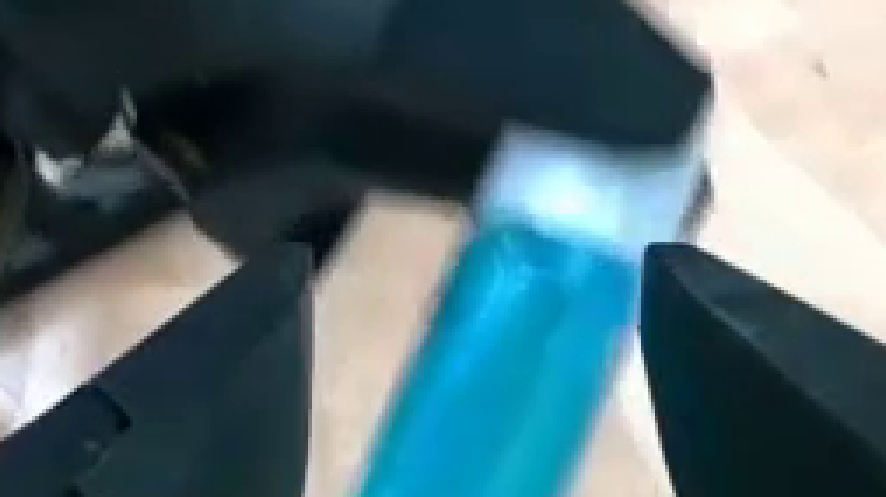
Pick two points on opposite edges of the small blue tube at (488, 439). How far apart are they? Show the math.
Real size: about 2.0 cm
Endpoints: (396, 400), (574, 476)
Apparent size = sqrt((574 - 396)^2 + (476 - 400)^2) = 194 px
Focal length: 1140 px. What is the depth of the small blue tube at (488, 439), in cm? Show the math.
Depth = focal length * real size / apparent size = 1140 * 2.0 / 194 = 11.8 cm
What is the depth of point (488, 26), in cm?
12.7
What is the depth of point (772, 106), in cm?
42.2
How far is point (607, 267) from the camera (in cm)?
11.9
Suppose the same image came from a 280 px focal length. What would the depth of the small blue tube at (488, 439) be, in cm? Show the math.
Depth = focal length * real size / apparent size = 280 * 2.0 / 194 = 2.9 cm
